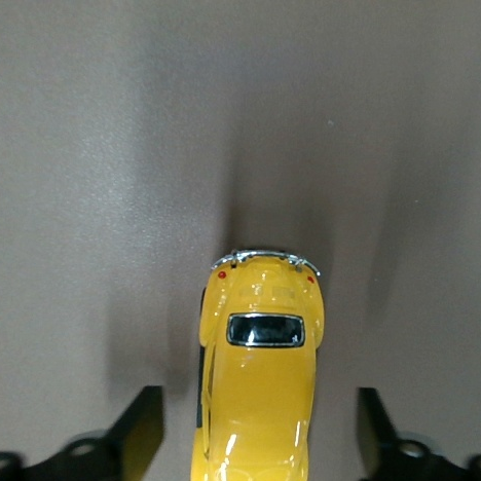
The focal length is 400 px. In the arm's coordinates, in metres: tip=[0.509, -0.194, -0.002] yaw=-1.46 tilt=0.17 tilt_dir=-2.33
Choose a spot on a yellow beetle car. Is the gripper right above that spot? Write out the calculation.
Yellow beetle car: at (259, 381)
Spot straight below the gripper: (260, 401)
Gap right in the picture ~ -0.002 m
Gap up in the picture ~ 0.029 m
Picture right, in the arm's axes = (cos(yaw), sin(yaw)) = (cos(-1.46), sin(-1.46)) = (0.111, -0.994)
Picture up, in the arm's axes = (-sin(yaw), cos(yaw)) = (0.994, 0.111)
Move = gap right * picture right + gap up * picture up = -0.002 * (0.111, -0.994) + 0.029 * (0.994, 0.111) = (0.029, 0.005) m
New position = tip + move = (0.509, -0.194) + (0.029, 0.005) = (0.538, -0.189) m
Distance to move = sqrt(0.029**2 + 0.005**2) = 0.029 m
Lined up (within 0.02 m)? 0.029 >= 0.02, so no
